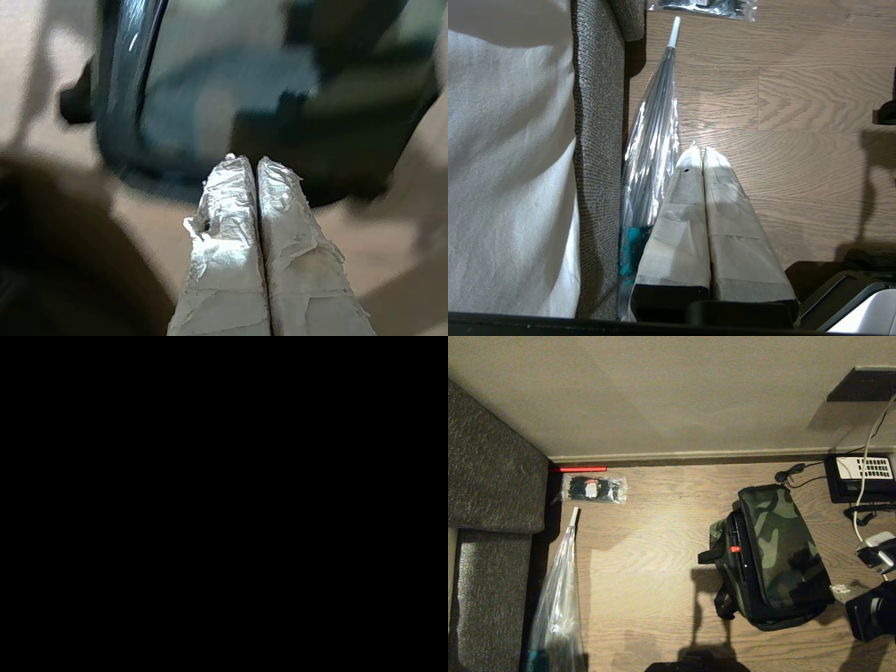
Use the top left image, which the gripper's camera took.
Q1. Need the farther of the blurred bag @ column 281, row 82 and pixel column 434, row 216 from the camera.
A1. It would be pixel column 434, row 216.

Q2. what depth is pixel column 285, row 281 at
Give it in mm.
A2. It's about 84 millimetres away.

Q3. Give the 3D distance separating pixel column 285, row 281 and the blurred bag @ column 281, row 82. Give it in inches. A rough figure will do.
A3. Roughly 8 inches in a straight line.

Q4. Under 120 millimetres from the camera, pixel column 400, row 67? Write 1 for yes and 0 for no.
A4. 0

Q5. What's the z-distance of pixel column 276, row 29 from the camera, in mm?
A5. About 263 millimetres from the camera.

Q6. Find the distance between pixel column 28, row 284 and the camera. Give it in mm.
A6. 352 millimetres from the camera.

